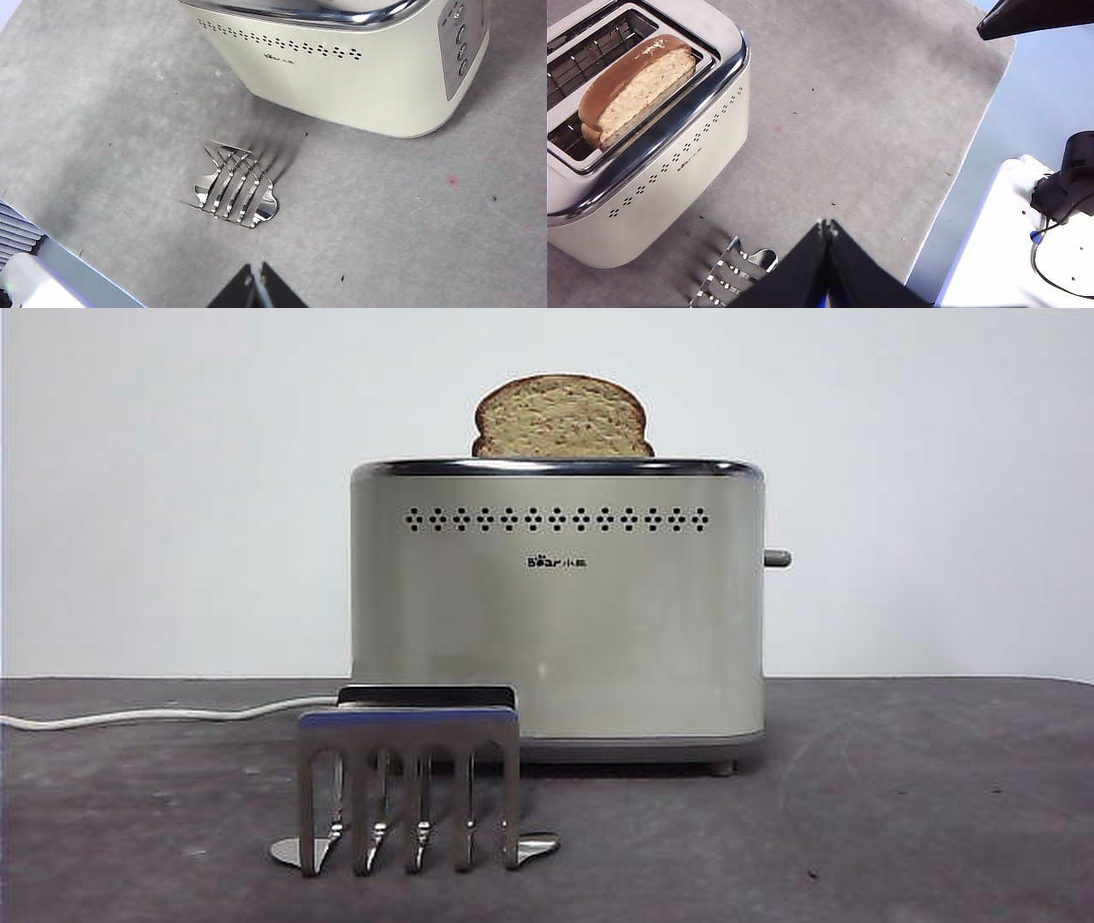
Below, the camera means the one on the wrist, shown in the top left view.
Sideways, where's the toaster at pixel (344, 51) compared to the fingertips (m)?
That's 0.063 m right.

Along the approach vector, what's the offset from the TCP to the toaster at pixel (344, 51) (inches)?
Approximately 8.7 in.

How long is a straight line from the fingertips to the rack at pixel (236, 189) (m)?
Around 0.368 m, I'd say.

